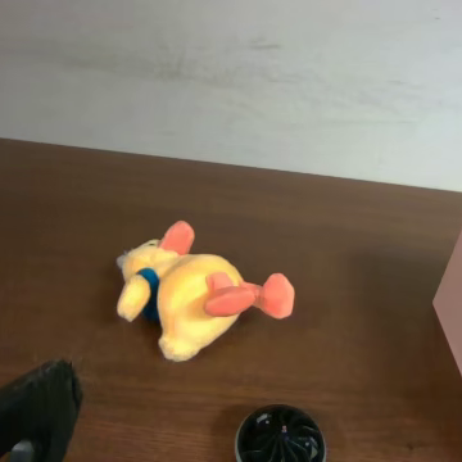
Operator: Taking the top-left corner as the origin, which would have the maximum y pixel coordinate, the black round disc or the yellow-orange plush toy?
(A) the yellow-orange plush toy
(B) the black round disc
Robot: B
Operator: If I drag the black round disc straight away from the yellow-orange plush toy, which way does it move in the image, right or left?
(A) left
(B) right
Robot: B
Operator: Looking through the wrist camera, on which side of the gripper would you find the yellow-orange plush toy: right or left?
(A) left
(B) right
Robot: A
